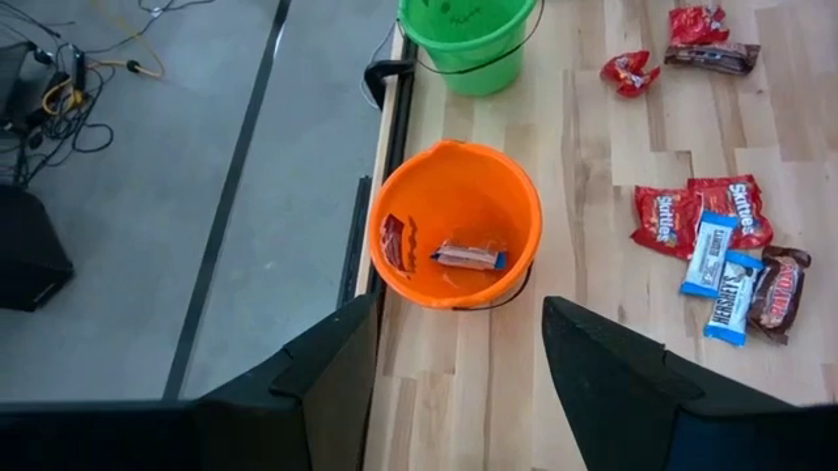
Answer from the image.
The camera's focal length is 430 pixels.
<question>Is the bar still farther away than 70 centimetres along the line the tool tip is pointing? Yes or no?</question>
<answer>No.</answer>
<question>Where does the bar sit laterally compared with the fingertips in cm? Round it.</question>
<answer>right 4</answer>
